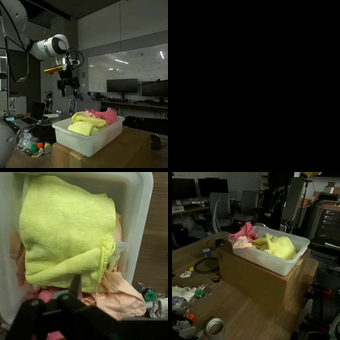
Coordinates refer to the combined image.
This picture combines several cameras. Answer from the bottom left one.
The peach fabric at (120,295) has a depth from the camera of 0.32 metres.
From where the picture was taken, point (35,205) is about 0.30 metres away.
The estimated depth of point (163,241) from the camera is 0.63 metres.
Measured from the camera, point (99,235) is 0.30 metres away.
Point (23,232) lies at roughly 0.31 metres from the camera.
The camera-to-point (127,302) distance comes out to 0.31 metres.
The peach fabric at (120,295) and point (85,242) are 0.12 metres apart.
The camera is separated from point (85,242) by 0.30 metres.
